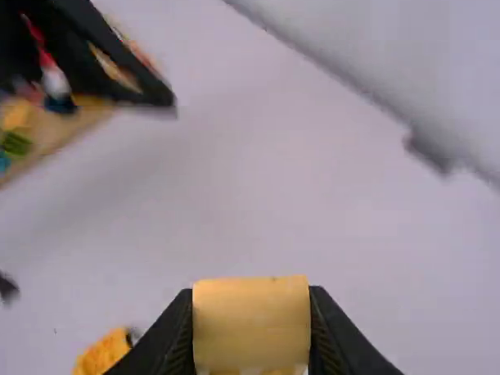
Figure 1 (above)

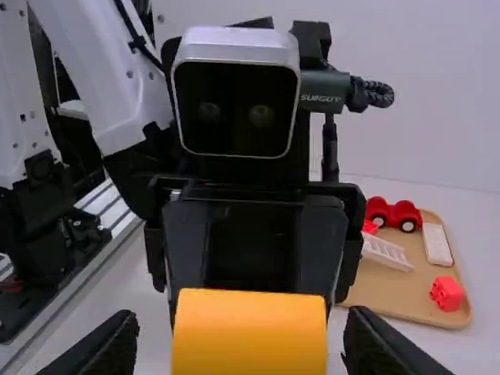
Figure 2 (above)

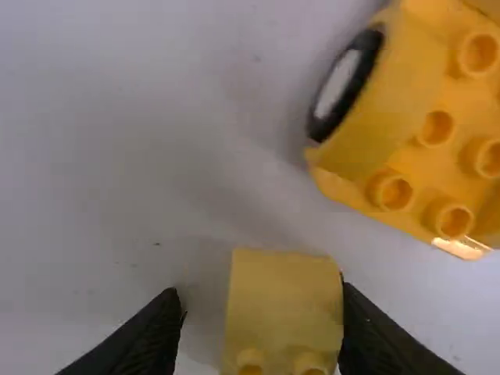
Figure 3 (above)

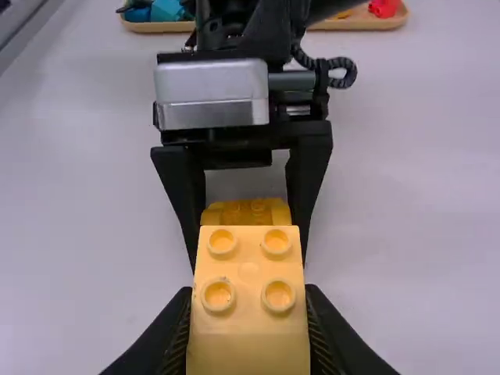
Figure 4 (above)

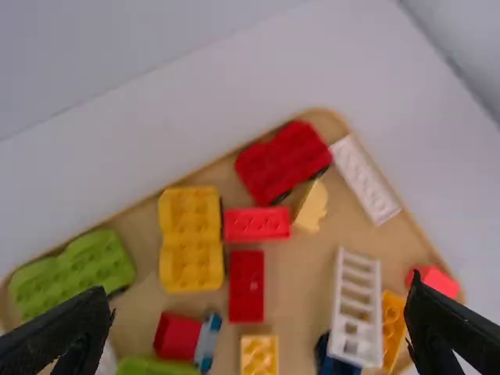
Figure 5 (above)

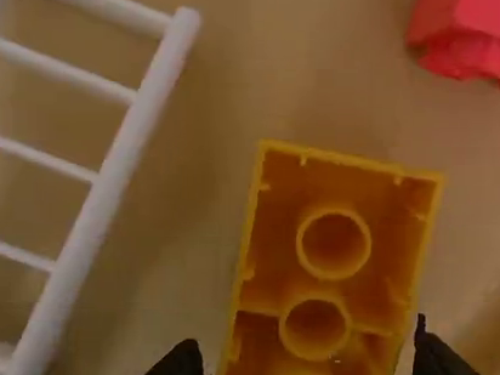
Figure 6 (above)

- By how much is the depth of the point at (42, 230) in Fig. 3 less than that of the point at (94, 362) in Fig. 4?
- 8.1cm.
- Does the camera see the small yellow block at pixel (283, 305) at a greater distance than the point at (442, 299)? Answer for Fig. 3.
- No.
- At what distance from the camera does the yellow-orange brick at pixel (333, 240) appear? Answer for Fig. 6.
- 8.8cm.
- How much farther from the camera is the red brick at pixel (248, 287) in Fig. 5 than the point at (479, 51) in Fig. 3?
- 21.4cm.
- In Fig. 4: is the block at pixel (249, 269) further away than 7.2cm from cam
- Yes.
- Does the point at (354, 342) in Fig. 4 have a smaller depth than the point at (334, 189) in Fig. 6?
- Yes.
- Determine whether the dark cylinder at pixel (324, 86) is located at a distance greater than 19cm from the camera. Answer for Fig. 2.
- No.
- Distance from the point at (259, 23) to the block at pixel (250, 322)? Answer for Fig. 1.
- 53.0cm.
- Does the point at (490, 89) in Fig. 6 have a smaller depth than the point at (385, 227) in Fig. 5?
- Yes.
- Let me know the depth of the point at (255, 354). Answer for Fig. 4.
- 7.9cm.
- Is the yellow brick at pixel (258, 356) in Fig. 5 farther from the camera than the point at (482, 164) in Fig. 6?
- Yes.
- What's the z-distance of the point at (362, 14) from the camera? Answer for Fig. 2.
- 65.3cm.
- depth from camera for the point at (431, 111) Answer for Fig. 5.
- 36.9cm.
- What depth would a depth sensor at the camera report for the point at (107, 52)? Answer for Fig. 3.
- 7.7cm.
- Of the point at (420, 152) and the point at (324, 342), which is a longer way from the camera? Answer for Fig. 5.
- The point at (420, 152).
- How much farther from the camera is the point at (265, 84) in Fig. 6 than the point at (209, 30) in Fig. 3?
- 2.3cm.
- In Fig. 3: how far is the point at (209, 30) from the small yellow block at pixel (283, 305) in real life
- 7.3cm.
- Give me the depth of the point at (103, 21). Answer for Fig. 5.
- 34.8cm.
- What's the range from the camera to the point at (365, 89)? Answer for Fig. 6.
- 9.8cm.
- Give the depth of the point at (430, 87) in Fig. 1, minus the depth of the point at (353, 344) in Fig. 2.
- 28.4cm.
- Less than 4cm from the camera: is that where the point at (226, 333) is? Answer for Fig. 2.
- No.
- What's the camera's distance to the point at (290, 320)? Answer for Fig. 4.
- 8.2cm.
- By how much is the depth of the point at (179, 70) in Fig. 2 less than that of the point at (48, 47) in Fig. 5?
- 22.2cm.
